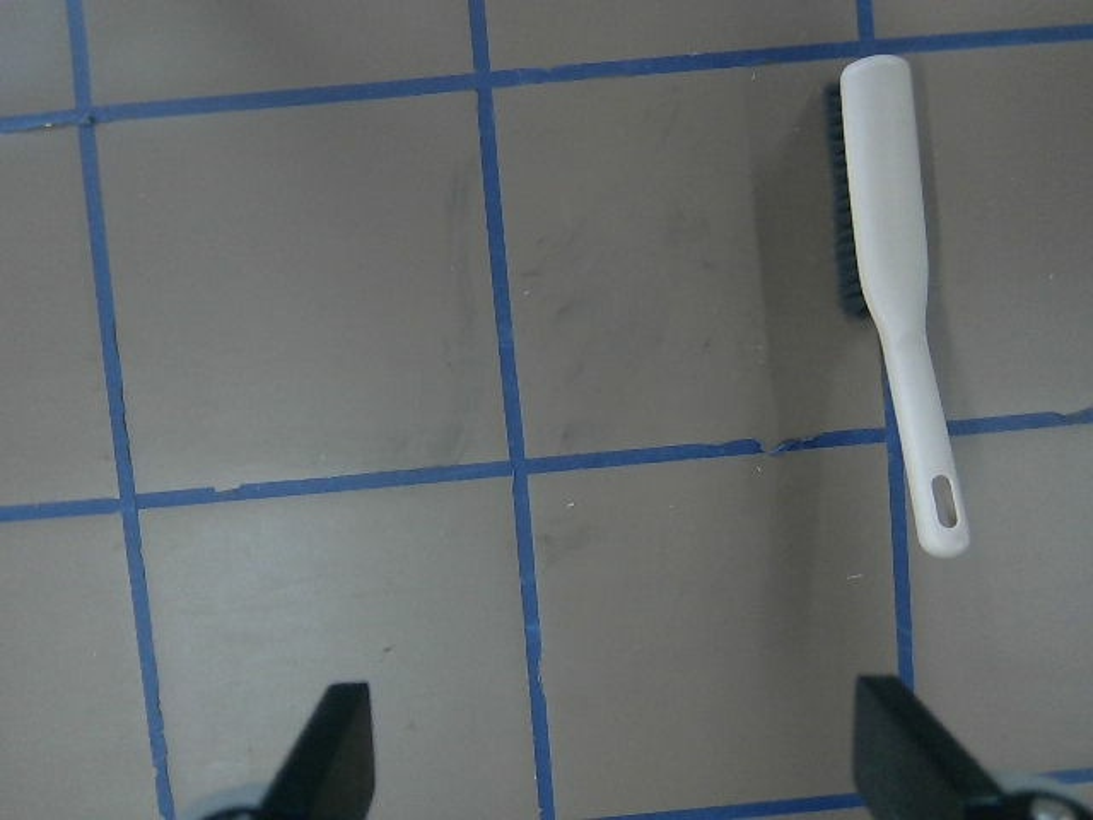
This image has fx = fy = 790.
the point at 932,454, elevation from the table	8 centimetres
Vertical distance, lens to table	49 centimetres
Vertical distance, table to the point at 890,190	5 centimetres
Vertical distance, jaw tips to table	34 centimetres
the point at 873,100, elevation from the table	5 centimetres
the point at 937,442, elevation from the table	7 centimetres
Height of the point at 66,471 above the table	0 centimetres
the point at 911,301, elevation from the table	5 centimetres
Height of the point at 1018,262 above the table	0 centimetres
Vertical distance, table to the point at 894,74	5 centimetres
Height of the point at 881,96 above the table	5 centimetres
